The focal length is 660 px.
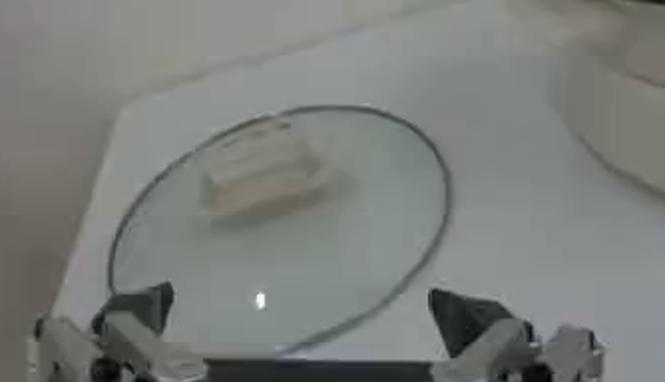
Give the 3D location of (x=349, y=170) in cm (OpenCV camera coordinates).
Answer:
(1.3, -1.8, 55.4)

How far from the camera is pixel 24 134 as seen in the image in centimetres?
80.8

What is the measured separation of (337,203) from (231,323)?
12.7cm

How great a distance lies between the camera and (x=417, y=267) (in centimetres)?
45.6

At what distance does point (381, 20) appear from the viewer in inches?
29.20

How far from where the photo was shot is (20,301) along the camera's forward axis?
39.21 inches

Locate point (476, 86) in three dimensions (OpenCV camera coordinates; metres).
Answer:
(0.128, -0.095, 0.598)

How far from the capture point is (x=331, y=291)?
0.460 m

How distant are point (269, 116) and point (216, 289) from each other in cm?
22.5

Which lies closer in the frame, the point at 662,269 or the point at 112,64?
the point at 662,269

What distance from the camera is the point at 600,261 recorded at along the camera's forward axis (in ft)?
1.389

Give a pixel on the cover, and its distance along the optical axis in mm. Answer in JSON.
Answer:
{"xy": [279, 227], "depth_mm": 522}

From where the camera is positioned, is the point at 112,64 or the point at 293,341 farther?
the point at 112,64

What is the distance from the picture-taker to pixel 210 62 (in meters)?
0.762

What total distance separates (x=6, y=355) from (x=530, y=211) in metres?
0.948

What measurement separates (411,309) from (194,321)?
0.505ft

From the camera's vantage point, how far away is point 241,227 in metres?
0.534

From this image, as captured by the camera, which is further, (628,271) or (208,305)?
(208,305)
